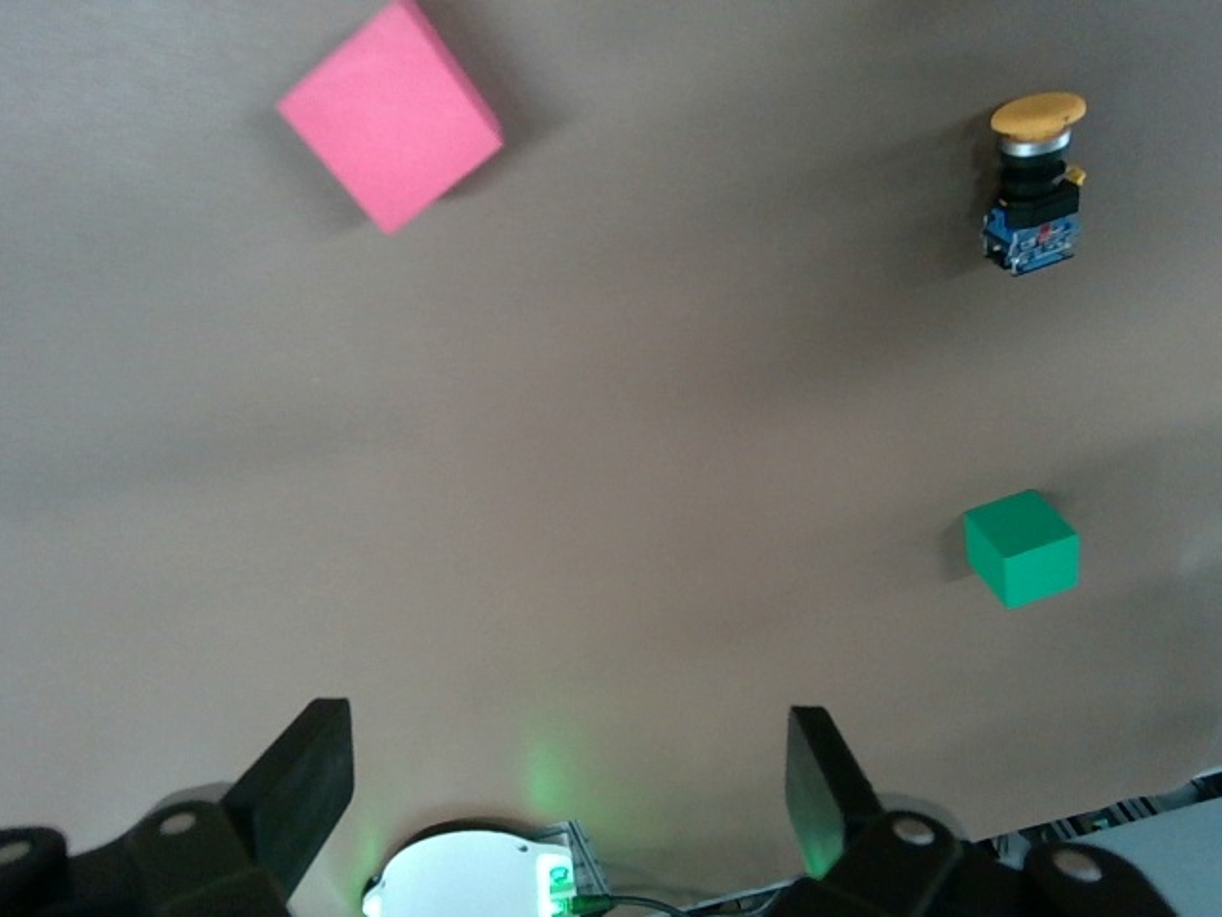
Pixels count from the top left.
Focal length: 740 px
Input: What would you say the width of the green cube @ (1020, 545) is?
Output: 6.7 centimeters
